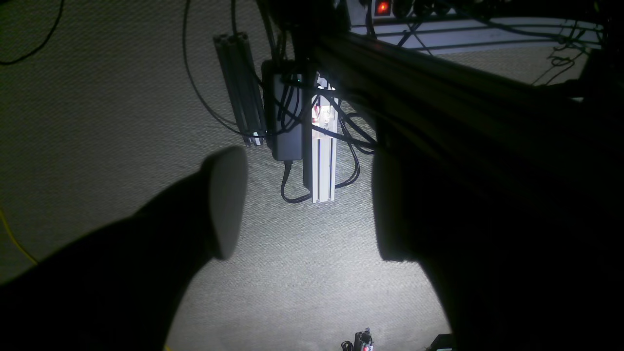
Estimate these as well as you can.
Input: Is pixel (316, 309) located more distant from the camera compared to pixel (54, 49)? Answer in JSON.
Output: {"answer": true}
Input: How far does the camera sit from pixel (127, 30)? Answer in cm. Answer in JSON.
Output: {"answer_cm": 47.9}
Input: what is distance of pixel (236, 323) to the camera
Answer in cm. Answer in JSON.
Output: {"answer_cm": 102.3}
Input: So how far is pixel (47, 193) from pixel (148, 158)? Answer in cm. Answer in JSON.
Output: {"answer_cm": 26.8}
Input: Please tell me the depth of pixel (402, 319) as seen from the camera. Answer in cm. Answer in JSON.
Output: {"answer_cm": 116.8}
Input: Tell me how far into the scene pixel (47, 193) sits, measured from the camera. Answer in cm. Answer in JSON.
Output: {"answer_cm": 62.3}
Input: Straight-line distance, pixel (236, 323) to pixel (54, 49)? Answer in cm. Answer in JSON.
Output: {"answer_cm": 98.5}
Input: distance camera pixel (148, 158)
Answer in cm. Answer in JSON.
Output: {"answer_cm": 61.2}
